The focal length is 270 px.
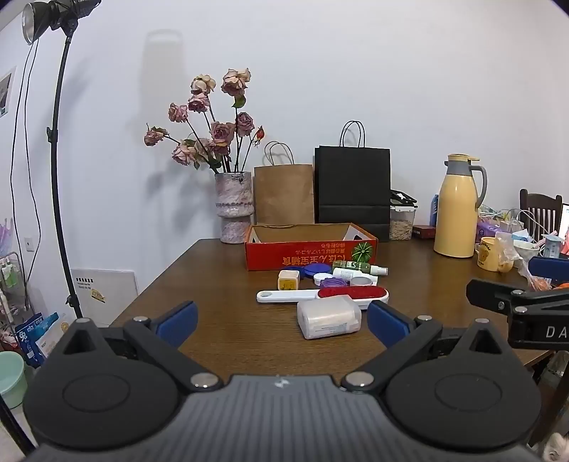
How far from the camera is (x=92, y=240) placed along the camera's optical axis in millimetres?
1015

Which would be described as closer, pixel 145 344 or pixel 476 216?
pixel 145 344

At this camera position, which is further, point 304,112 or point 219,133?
point 304,112

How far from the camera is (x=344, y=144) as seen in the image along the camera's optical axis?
0.935 m

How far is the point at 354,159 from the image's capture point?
847 millimetres

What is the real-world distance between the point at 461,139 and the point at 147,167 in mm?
1347

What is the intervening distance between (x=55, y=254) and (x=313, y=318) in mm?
1429

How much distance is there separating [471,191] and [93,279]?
1.584 metres

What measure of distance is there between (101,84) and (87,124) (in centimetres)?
20.0

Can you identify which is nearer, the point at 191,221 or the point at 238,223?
the point at 238,223

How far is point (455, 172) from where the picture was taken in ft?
2.184

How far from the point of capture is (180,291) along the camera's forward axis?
52.7cm

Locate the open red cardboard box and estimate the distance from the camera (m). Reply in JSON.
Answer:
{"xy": [309, 254], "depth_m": 0.642}

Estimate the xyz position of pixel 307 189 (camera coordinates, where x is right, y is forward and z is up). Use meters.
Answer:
(0.082, 0.908, 0.167)

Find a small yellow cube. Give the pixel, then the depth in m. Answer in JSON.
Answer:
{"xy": [288, 279], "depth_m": 0.518}

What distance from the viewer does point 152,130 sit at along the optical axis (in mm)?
761

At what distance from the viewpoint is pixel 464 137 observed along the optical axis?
92.0 centimetres

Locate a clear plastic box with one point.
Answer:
[329, 317]

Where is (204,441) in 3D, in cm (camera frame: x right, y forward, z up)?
(-1.5, 3.8, -3.9)

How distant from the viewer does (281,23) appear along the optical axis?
2.664 ft

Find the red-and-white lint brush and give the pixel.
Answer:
(322, 294)
